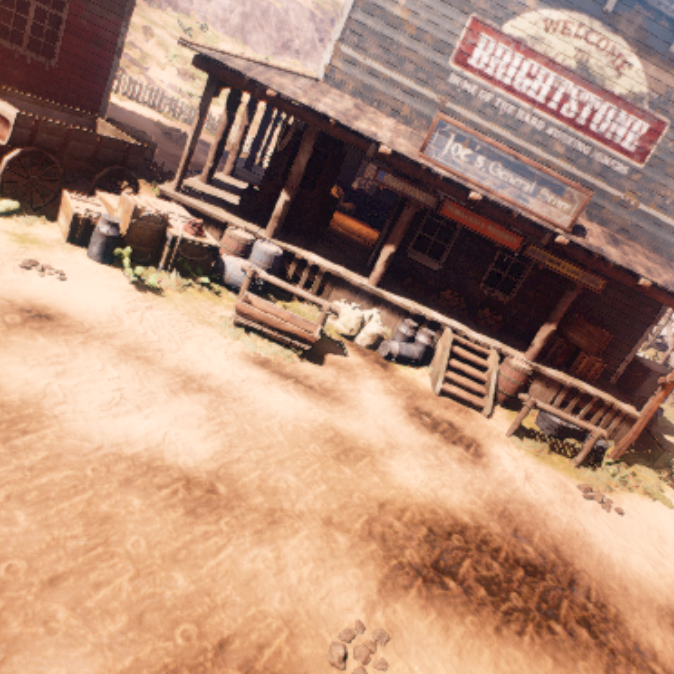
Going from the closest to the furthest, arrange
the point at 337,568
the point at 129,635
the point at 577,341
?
the point at 129,635 → the point at 337,568 → the point at 577,341

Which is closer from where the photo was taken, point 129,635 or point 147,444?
point 129,635

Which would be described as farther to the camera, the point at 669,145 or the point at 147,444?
the point at 669,145

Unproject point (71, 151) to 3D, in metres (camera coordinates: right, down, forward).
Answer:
(-4.93, -3.40, 11.23)

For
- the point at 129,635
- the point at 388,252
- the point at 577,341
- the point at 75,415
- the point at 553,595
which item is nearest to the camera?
the point at 129,635

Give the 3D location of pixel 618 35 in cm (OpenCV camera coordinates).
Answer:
(598, -632, 1271)

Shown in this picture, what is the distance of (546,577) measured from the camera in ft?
24.1

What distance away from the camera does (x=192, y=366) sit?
834cm

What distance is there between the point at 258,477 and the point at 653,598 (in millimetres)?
6103

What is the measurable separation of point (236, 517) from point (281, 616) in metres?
1.24

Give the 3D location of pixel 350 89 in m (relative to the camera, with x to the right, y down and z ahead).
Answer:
(0.32, -5.45, 13.44)

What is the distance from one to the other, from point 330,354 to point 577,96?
8034mm

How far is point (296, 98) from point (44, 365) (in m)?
7.18

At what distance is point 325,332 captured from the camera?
12.0 m

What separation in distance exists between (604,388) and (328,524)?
10.2 metres

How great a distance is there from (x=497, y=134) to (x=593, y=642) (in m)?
10.7

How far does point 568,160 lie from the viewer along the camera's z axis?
13545 millimetres

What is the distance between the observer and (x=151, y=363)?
26.1ft

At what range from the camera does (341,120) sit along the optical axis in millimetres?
11549

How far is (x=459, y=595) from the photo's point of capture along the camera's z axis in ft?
20.6

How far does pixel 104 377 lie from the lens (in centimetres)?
712

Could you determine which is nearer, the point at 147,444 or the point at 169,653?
the point at 169,653

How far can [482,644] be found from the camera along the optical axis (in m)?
5.73
